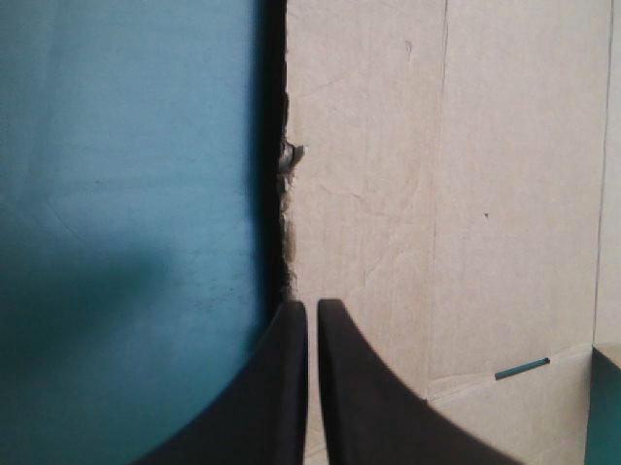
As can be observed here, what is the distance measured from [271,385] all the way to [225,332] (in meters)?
0.100

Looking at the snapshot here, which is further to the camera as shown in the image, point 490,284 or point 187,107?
point 490,284

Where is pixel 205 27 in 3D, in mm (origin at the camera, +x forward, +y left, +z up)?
(157, 35, 68)

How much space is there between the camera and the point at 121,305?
152 mm

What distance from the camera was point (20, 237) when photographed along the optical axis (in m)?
0.133

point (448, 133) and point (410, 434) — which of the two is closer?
point (410, 434)

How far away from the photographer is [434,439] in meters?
0.064

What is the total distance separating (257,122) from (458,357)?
0.170 meters

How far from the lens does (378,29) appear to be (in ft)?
0.663

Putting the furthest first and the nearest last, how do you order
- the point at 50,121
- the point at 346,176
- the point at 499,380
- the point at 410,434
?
the point at 499,380
the point at 346,176
the point at 50,121
the point at 410,434

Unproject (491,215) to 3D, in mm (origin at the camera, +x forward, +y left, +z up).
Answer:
(267, -100, 10)

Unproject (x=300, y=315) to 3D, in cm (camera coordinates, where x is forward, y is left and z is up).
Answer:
(10.8, 0.2, -1.8)

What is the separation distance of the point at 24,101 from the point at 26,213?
0.100ft

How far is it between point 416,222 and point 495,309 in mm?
87

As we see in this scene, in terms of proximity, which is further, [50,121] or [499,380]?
[499,380]

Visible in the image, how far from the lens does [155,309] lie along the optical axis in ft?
0.523

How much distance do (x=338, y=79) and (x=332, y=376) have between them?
13.9cm

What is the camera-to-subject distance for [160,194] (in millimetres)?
155

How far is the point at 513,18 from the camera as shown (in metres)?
0.259

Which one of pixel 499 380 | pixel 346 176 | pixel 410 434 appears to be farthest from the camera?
pixel 499 380

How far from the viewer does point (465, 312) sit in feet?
0.860

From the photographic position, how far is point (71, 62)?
135 millimetres

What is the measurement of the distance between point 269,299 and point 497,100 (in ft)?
0.551
